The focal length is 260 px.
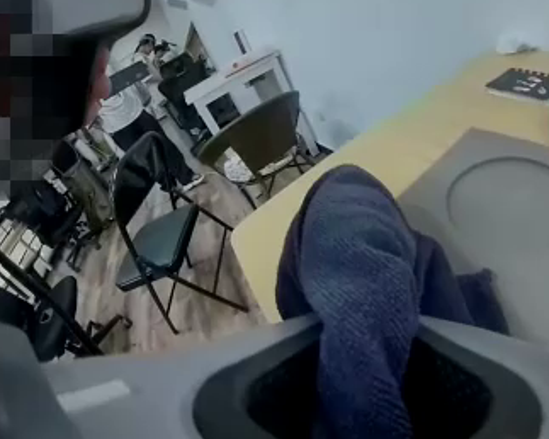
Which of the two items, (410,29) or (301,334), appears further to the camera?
(410,29)

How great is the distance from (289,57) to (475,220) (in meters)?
1.507

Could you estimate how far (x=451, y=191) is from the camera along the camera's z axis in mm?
135

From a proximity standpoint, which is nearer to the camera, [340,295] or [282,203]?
[340,295]

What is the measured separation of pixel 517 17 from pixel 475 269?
0.538m

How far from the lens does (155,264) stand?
1.053 meters

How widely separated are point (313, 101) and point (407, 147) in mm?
1296

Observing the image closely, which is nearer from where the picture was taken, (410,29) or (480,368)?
(480,368)

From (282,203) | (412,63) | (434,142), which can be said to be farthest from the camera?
(412,63)

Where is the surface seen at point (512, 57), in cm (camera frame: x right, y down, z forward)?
(40.4, -29.9, 26.9)

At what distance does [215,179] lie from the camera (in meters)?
2.502

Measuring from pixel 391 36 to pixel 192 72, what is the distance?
8.716 ft

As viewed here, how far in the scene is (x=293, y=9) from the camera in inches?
38.07

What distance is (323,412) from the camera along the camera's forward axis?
0.081 meters

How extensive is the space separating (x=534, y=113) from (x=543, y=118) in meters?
0.016

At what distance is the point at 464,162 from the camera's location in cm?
14.0

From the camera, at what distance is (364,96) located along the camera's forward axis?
2.995ft

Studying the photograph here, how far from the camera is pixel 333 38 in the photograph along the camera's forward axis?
84.1 centimetres

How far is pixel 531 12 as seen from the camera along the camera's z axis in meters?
0.209

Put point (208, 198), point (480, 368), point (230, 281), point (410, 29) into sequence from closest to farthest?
point (480, 368), point (410, 29), point (230, 281), point (208, 198)

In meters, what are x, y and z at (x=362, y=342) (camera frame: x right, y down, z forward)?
(0.026, 0.040, 0.076)

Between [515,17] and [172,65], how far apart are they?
10.122 ft

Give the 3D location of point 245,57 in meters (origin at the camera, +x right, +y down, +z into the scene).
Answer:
(-0.232, -0.957, 1.442)
